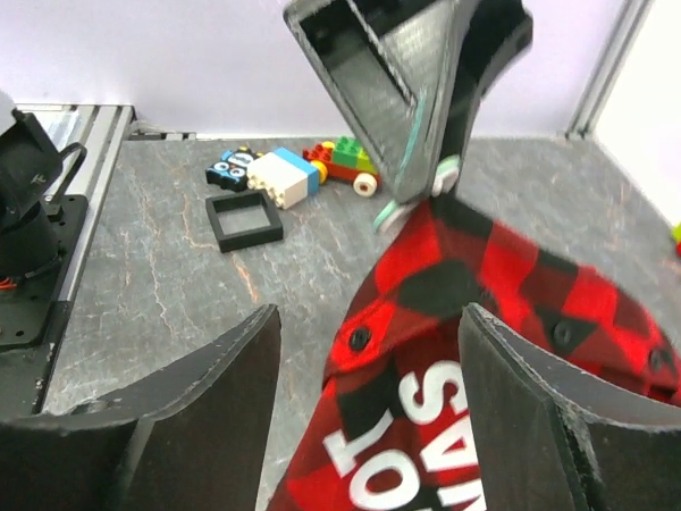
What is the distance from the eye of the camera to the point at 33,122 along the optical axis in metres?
0.411

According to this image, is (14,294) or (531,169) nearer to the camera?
(14,294)

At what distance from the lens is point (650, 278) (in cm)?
54.2

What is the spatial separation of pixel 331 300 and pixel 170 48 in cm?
42.9

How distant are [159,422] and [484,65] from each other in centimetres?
20.9

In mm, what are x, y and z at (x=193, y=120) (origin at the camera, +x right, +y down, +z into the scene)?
(-218, -201, 751)

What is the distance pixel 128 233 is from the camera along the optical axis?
1.768 ft

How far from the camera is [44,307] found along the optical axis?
17.79 inches

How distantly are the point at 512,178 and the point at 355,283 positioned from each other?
0.996 ft

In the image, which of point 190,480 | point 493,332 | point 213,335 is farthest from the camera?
point 213,335

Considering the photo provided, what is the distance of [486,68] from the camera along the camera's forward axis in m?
0.221

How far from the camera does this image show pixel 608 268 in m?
0.548

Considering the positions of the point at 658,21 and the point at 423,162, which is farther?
the point at 658,21

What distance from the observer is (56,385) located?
16.14 inches

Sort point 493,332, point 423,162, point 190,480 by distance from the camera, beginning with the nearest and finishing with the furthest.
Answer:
point 190,480 → point 493,332 → point 423,162

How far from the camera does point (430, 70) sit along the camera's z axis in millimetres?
175

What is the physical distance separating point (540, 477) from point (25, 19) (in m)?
0.770

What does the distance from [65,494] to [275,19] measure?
69.5cm

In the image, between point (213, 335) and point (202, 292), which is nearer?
point (213, 335)

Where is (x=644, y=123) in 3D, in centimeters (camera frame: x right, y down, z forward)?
(44.9, -19.6, 69.2)

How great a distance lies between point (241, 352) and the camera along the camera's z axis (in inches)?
4.17

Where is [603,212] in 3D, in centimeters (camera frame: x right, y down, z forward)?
(34.9, -5.6, 62.5)

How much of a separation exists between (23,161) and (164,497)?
0.419 metres
